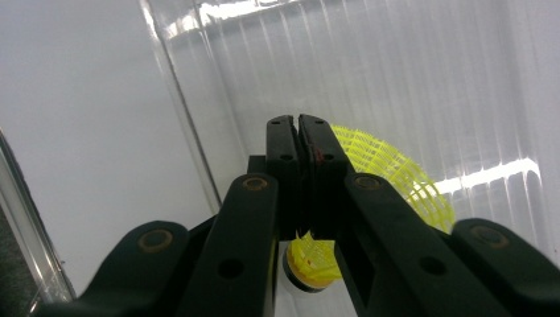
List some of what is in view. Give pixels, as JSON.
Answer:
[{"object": "clear plastic bin", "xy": [186, 122]}]

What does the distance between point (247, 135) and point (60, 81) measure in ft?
0.323

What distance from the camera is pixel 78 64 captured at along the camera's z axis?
0.143 metres

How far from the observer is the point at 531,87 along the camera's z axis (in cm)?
14.9

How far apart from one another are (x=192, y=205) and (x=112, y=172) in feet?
0.147

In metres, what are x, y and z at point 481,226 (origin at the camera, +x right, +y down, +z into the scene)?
(0.046, 0.016, 0.064)

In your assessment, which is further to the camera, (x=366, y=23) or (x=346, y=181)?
(x=366, y=23)

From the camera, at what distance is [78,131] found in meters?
0.147

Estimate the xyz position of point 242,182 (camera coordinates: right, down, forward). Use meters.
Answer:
(-0.010, 0.007, 0.080)

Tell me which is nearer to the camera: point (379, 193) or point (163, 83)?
point (379, 193)

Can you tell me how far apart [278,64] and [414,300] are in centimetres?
12.3

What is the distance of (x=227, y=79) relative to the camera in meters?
0.145

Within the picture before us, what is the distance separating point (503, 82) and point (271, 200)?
0.494 ft

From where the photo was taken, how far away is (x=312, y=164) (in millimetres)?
88

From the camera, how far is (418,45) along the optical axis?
0.476ft

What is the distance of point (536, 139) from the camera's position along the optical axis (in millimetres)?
153

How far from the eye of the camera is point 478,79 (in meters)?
0.148
